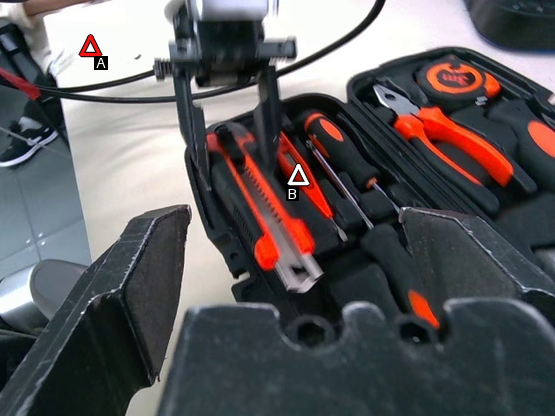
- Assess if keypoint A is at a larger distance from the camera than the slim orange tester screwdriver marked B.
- Yes.
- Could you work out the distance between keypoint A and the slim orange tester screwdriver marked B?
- 14.6in.
